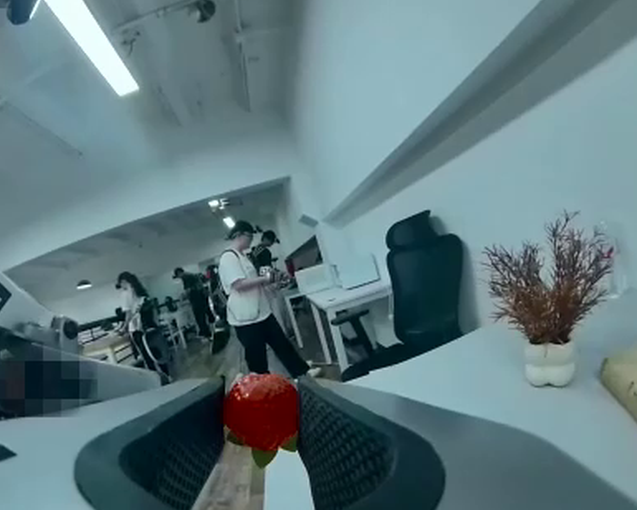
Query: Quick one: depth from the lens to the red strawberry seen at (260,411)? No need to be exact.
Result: 0.1 meters.
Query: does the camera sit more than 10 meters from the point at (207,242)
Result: No.
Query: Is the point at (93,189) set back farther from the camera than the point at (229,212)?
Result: No.
